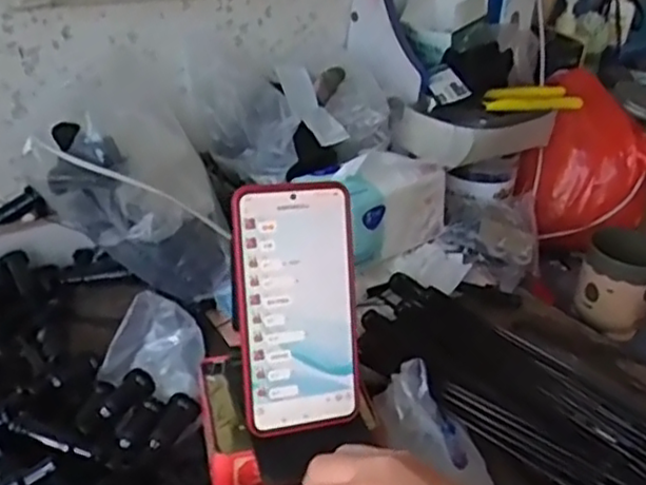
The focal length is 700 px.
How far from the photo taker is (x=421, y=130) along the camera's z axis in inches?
31.02

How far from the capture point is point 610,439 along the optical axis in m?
0.540

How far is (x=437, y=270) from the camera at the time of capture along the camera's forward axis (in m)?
0.745

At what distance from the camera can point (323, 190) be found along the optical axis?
0.462 metres

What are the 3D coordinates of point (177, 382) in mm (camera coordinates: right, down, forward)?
(-113, 109, 554)

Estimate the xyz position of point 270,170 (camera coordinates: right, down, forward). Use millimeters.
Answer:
(-53, -73, 713)

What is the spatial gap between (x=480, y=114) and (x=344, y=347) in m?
0.422

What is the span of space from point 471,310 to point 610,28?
2.492ft

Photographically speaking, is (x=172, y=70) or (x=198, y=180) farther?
(x=172, y=70)

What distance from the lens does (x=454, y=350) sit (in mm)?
637

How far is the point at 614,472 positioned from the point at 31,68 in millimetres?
595

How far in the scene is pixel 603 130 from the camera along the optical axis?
87.2cm

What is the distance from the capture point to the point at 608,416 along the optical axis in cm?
55.5

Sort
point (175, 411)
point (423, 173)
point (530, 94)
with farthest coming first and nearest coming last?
1. point (530, 94)
2. point (423, 173)
3. point (175, 411)

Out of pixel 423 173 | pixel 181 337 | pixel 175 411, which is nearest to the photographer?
pixel 175 411

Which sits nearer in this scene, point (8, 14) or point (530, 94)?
point (8, 14)

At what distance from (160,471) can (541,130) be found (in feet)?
2.039

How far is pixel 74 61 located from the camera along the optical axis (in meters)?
0.672

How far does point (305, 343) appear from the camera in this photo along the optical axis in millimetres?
472

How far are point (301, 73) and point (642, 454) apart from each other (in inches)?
20.95

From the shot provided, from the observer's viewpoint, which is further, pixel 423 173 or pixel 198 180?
pixel 423 173

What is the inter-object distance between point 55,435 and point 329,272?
0.713 ft

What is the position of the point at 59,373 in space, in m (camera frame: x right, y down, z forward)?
(-0.202, 0.101, 0.550)
